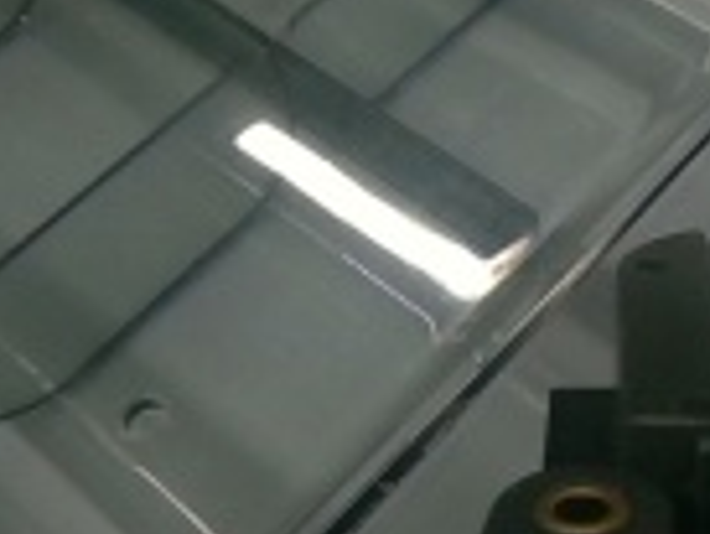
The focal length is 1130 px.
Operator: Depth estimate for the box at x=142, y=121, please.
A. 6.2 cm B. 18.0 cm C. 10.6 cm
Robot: B.
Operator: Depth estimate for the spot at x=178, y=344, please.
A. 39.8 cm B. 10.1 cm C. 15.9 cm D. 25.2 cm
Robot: C.
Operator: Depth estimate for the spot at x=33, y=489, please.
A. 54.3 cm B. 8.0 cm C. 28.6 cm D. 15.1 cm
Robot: D.
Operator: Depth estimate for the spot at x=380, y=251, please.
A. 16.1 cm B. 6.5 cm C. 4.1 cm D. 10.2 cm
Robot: A.
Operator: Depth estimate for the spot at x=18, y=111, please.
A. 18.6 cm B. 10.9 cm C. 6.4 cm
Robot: A.
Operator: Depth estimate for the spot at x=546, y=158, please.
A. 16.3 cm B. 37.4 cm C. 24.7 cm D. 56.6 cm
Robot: A.
